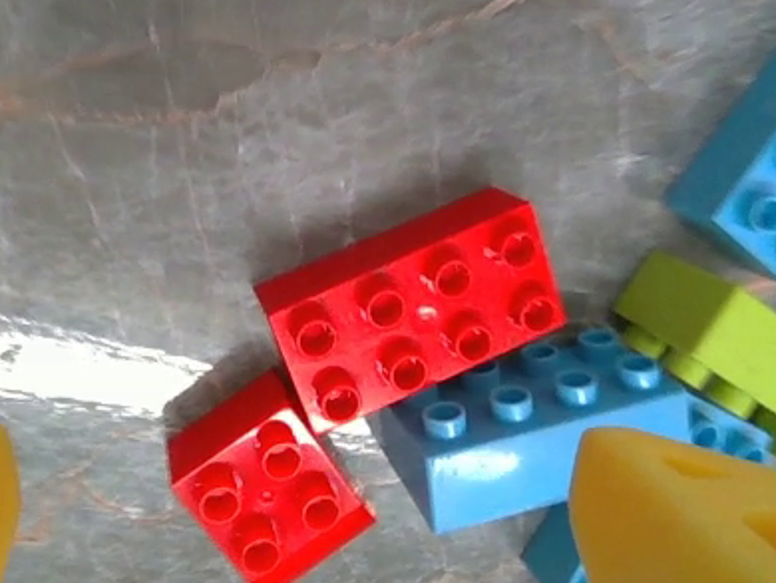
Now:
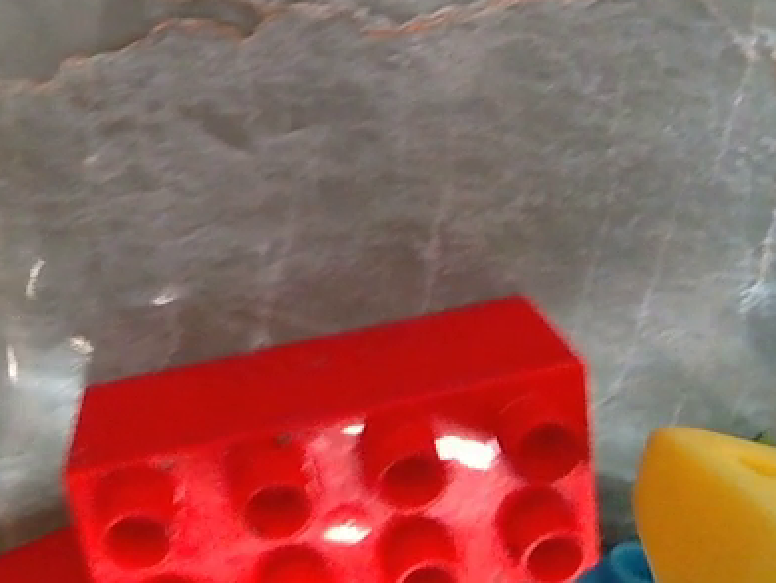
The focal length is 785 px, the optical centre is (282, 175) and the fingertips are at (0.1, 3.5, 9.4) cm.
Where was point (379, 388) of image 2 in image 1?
[427, 241]
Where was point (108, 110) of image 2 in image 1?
[247, 120]
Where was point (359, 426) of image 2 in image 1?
[421, 260]
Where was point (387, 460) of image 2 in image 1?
[440, 276]
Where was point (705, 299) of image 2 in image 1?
[595, 171]
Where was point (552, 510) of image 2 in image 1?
[532, 290]
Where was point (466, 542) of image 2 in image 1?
[491, 318]
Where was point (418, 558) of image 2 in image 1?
[466, 328]
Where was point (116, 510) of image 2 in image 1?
[301, 325]
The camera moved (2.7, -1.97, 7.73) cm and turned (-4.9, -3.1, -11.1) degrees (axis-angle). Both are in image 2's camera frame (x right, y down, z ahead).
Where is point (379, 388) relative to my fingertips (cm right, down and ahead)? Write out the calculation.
Same point in image 1: (427, 241)
Lens distortion: small
Corrected for the turn = (427, 241) rotated by (4.9, 3.1, 11.1) degrees = (461, 205)
Parallax in y = 205 - 388 = -183 px
Pixels from centre = 205 - 175 = 30 px
Depth = (focal length * move down - pixels from centre * move ahead) / parallax = (785 * (-1.97) - 30 * 7.73) / (-183) = (-1546.45 - 231.9) / (-183) = -1778.35 / (-183) = 9.7 cm
Right of the camera = (x - centre x) * depth / focal length = (379 - 282) * 9.7 / 785 = 1.2 cm
Down from the camera = (y - centre y) * depth / focal length = (388 - 175) * 9.7 / 785 = 2.6 cm
From the fingertips = (right, down, depth) - fingertips = (1.2, 2.6, 9.7) - (0.1, 3.5, 9.4) = (1.1, -0.9, 0.3) cm
Between the fingers? maybe
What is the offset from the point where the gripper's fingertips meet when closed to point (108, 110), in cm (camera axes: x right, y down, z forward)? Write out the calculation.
Same point in image 1: (247, 120)
Lens distortion: small
Corrected for the turn = (247, 120) rotated by (4.9, 3.1, 11.1) degrees = (307, 51)
Parallax in x = 307 - 108 = 199 px
Pixels from centre = 307 - 282 = 25 px
Depth = (focal length * move right - pixels from centre * move ahead) / parallax = (785 * 2.7 - 25 * 7.73) / 199 = (2119.5 - 193.25) / 199 = 1926.25 / 199 = 9.7 cm
Right of the camera = (x - centre x) * depth / focal length = (108 - 282) * 9.7 / 785 = -2.2 cm
Down from the camera = (y - centre y) * depth / focal length = (110 - 175) * 9.7 / 785 = -0.8 cm
From the fingertips = (right, down, depth) - fingertips = (-2.2, -0.8, 9.7) - (0.1, 3.5, 9.4) = (-2.3, -4.3, 0.3) cm
Between the fingers? no
